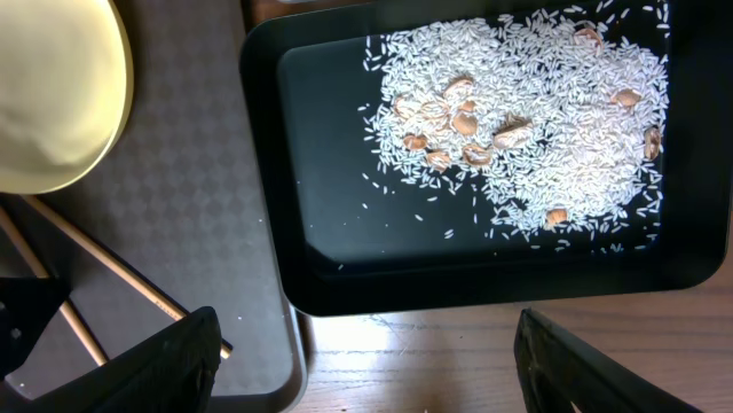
The side of the gripper that the yellow plate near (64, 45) is on is the left.
Relative to where the gripper currently aims, the black tray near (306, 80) lies 3.9 cm to the left and 4.3 cm up.
The approach-axis offset between the TCP and the yellow plate is 20.7 cm.
In camera coordinates, the black tray has a depth of 25.1 cm.
